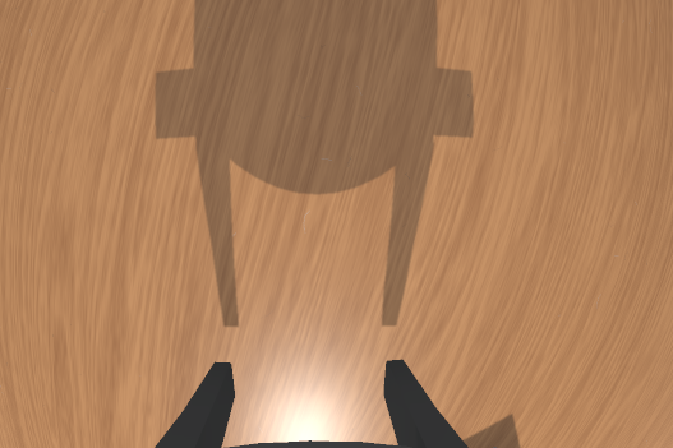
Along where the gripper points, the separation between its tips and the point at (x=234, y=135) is 0.7in.
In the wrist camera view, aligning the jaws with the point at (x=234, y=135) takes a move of 1.1in left and 3.4in up.
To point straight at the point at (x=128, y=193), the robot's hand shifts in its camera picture up.
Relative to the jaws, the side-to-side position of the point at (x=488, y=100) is 2.7in right.
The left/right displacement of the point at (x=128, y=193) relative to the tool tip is 2.8in left.
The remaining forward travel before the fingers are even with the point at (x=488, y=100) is 0.6in.
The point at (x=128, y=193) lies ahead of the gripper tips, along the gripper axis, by 0.7in.
